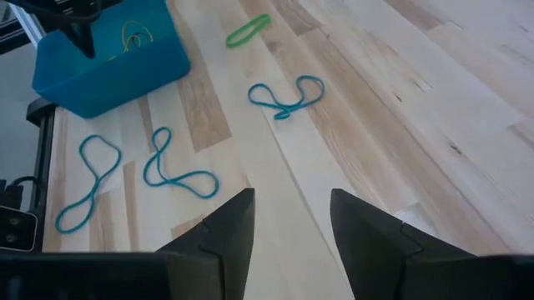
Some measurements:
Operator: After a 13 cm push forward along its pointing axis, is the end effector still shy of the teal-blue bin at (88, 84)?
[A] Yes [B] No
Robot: [A] Yes
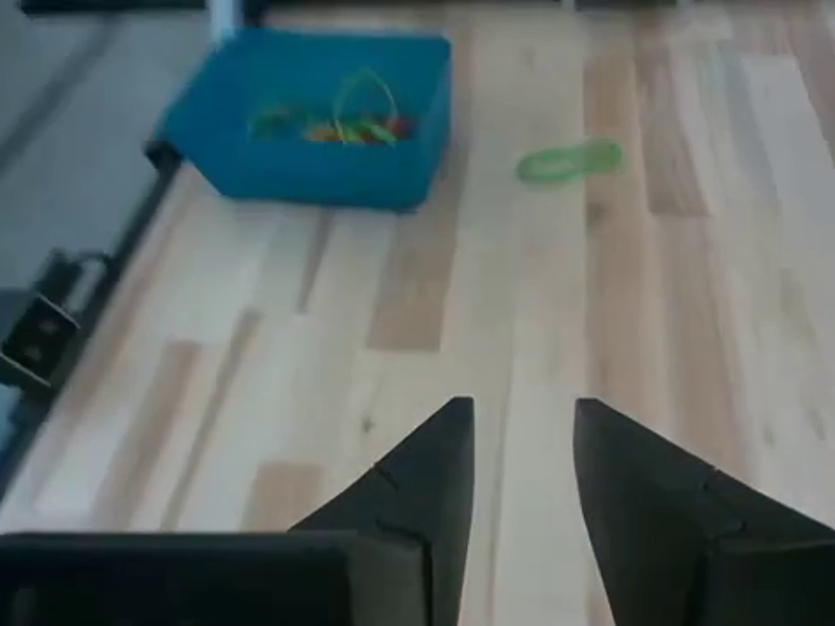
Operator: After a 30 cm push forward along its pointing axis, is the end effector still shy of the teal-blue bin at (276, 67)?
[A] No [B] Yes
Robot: [B] Yes
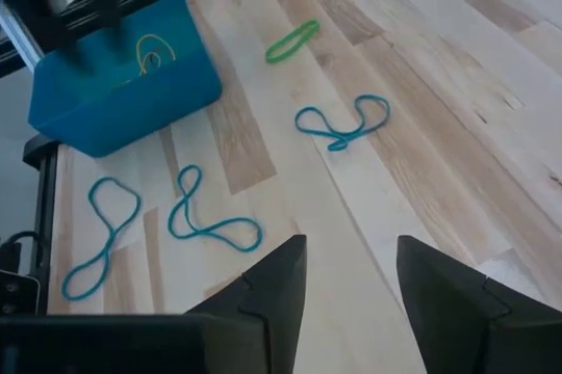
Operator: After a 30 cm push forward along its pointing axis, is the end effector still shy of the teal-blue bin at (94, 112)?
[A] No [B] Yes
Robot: [A] No
